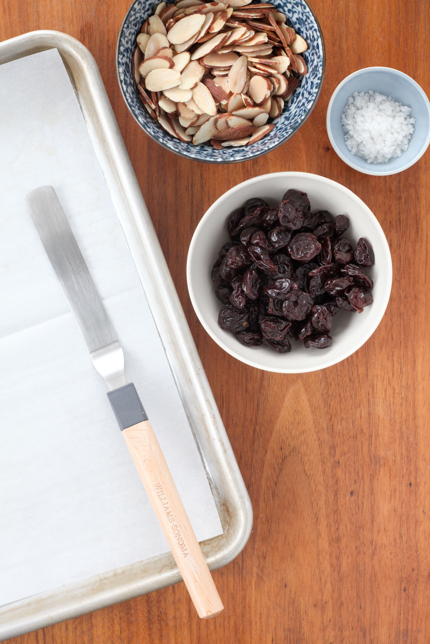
[request] What is the distance between the camera and the small white bowl seen at (343, 321)? Round it.
[reply] 35 centimeters
[request] So how far away from us is the pile of dried cherries seen at (288, 274) in this picture? Round it.
[reply] 34 centimeters
[request] Report the point-to-point distance between the offset spatula seen at (121, 395) and the small white bowl seen at (343, 321). Round it.
[reply] 15 centimeters
[request] What's the length of the vector from point (332, 352) to the pile of dried cherries seen at (288, 274)? Round it.
[reply] 6 centimeters
[request] What is the Euclidean distance between point (303, 201) and point (426, 183)? Round it.
[reply] 12 centimeters
